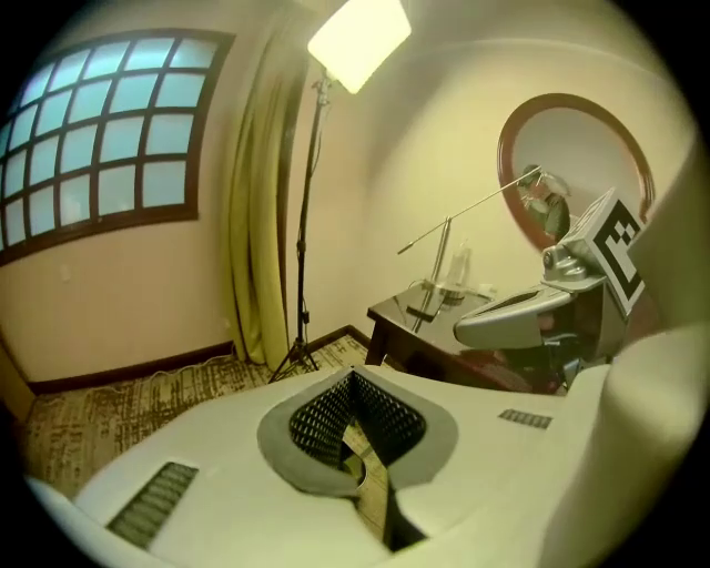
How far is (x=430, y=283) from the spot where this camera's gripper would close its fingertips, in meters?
0.596

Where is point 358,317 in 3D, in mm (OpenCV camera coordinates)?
(57, 301, 1324)

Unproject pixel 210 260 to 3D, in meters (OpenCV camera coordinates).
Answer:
(-0.779, -0.112, 0.760)

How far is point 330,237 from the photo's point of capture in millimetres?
1008

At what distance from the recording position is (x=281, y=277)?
0.815 m

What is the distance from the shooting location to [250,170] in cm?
63.0

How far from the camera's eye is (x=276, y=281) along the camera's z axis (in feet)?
2.550

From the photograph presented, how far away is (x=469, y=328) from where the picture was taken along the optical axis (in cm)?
12.3

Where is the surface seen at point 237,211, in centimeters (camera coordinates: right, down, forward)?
(-53.5, -32.6, 66.9)

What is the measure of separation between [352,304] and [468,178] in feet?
3.759

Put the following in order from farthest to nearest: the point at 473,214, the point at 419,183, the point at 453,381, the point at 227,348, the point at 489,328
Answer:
the point at 227,348 > the point at 419,183 > the point at 473,214 > the point at 453,381 > the point at 489,328

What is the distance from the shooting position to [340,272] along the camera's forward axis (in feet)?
3.817

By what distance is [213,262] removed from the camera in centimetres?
77.6

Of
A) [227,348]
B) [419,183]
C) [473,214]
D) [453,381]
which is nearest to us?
[453,381]

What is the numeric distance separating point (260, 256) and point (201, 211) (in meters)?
0.426

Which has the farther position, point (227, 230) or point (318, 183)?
point (318, 183)

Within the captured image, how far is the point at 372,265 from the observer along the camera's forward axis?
115.1 cm

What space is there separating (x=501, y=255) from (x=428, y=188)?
49.9 cm

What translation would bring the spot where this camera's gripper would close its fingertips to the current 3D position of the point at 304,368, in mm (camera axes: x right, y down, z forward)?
(-320, 533, 903)

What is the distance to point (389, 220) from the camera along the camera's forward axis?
39.10 inches

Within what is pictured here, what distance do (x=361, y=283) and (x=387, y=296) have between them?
0.247 metres

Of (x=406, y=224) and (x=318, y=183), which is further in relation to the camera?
(x=406, y=224)

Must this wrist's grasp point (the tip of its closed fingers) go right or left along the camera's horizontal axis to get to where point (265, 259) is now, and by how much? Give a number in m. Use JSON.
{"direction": "left", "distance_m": 0.406}

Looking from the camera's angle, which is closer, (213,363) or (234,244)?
(234,244)

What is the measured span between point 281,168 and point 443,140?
0.828m

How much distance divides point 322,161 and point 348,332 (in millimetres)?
1264

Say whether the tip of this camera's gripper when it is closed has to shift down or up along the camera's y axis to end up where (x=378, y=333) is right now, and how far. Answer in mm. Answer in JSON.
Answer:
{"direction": "down", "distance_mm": 98}
